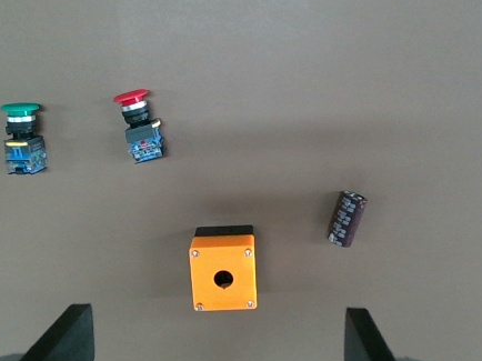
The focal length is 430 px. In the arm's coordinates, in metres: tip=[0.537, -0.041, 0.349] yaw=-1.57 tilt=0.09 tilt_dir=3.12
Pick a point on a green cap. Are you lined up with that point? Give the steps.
Green cap: at (18, 109)
Going straight down, the gripper lands at: (240, 152)
Error right in the picture ≈ -0.238 m
Error up in the picture ≈ 0.056 m
Picture right, in the arm's axes = (cos(yaw), sin(yaw)) = (cos(-1.57), sin(-1.57)) = (0.001, -1.000)
Picture up, in the arm's axes = (-sin(yaw), cos(yaw)) = (1.000, 0.001)
Move = error right × picture right + error up × picture up = -0.238 × (0.001, -1.000) + 0.056 × (1.000, 0.001) = (0.056, 0.238) m
Target = tip + move = (0.537, -0.041) + (0.056, 0.238) = (0.593, 0.197) m
Length of the move = √(0.056² + 0.238²) = 0.244 m
Lined up (within 0.02 m)? 0.244 ≥ 0.02, so no
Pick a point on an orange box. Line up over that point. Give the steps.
Orange box: at (222, 251)
Going straight down, the gripper lands at: (240, 152)
Error right in the picture ≈ -0.020 m
Error up in the picture ≈ -0.102 m
Picture right, in the arm's axes = (cos(yaw), sin(yaw)) = (cos(-1.57), sin(-1.57)) = (0.001, -1.000)
Picture up, in the arm's axes = (-sin(yaw), cos(yaw)) = (1.000, 0.001)
Move = error right × picture right + error up × picture up = -0.020 × (0.001, -1.000) + (-0.102) × (1.000, 0.001) = (-0.102, 0.020) m
Target = tip + move = (0.537, -0.041) + (-0.102, 0.020) = (0.435, -0.021) m
Length of the move = √((-0.102)² + 0.020²) = 0.104 m
Lined up already (within 0.02 m)? 0.104 ≥ 0.02, so no
